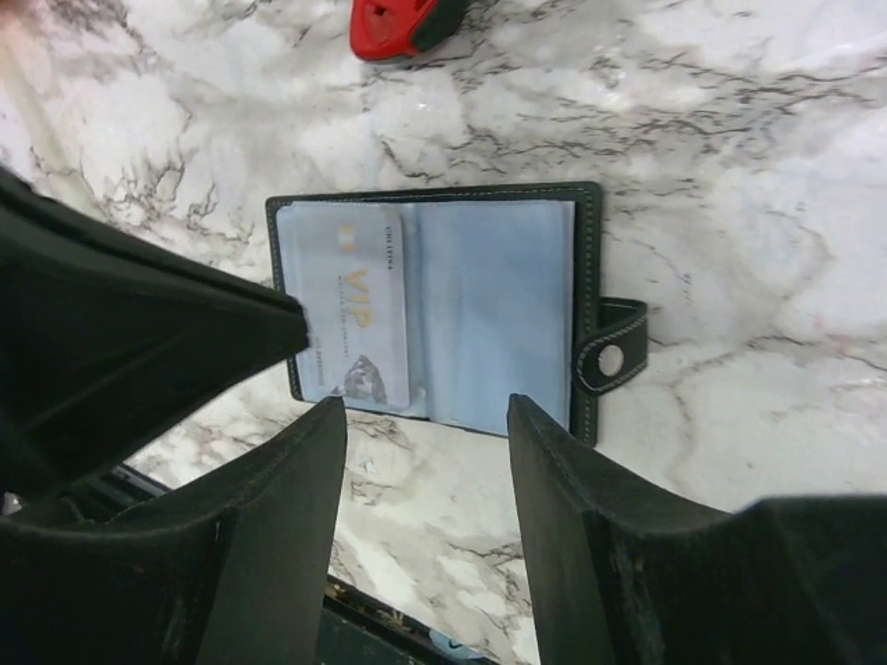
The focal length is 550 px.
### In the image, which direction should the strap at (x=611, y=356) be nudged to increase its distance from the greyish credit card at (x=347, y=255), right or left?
right

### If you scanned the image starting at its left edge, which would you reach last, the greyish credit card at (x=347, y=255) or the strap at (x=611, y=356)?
the strap

